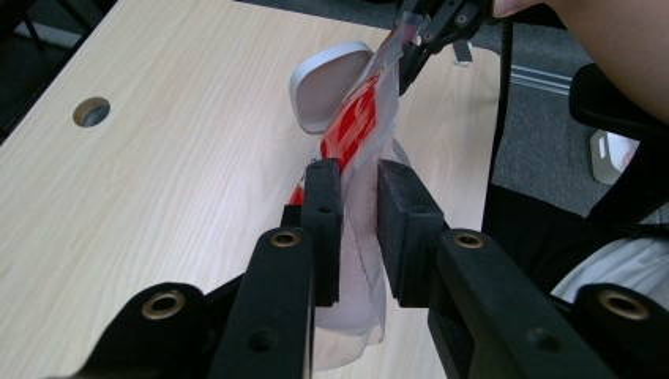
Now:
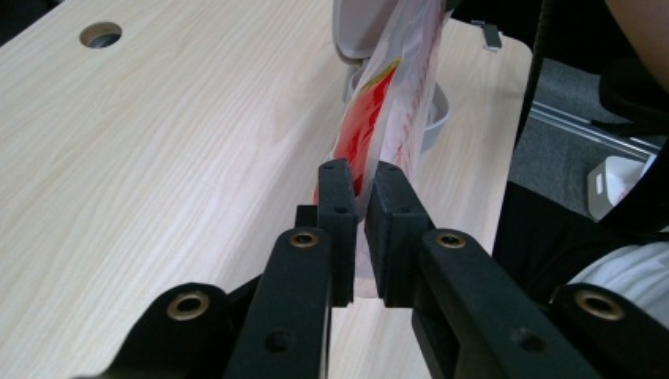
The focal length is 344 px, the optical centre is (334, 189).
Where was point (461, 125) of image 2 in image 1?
[437, 152]
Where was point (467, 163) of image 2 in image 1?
[446, 191]
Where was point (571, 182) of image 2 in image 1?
[574, 148]
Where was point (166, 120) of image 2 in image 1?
[163, 191]
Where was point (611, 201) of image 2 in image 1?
[614, 165]
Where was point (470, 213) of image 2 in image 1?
hidden
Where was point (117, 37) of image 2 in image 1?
[106, 109]
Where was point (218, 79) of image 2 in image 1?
[204, 141]
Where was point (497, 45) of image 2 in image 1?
[468, 59]
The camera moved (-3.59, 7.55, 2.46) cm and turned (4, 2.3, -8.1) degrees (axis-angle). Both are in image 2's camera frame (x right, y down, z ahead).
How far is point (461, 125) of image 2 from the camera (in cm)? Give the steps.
In image 1: (437, 152)
Lens distortion: small
With the camera's turn undone = (437, 152) rotated by (-4, -2.3, 8.1) degrees = (424, 190)
Shift in y = 190 − 125 = 65 px
Pixels from centre = 190 − 189 = 1 px
Depth = (focal length × move down − pixels from centre × move ahead) / shift = (344 × 7.55 − 1 × 2.46) / 65 = (2597.2 − 2.46) / 65 = 2594.74 / 65 = 39.9 cm
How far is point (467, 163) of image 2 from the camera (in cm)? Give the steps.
In image 1: (446, 191)
Lens distortion: small
With the camera's turn undone = (446, 191) rotated by (-4, -2.3, 8.1) degrees = (428, 230)
Shift in y = 230 − 163 = 67 px
Pixels from centre = 230 − 189 = 41 px
Depth = (focal length × move down − pixels from centre × move ahead) / shift = (344 × 7.55 − 41 × 2.46) / 67 = (2597.2 − 100.86) / 67 = 2496.34 / 67 = 37.3 cm
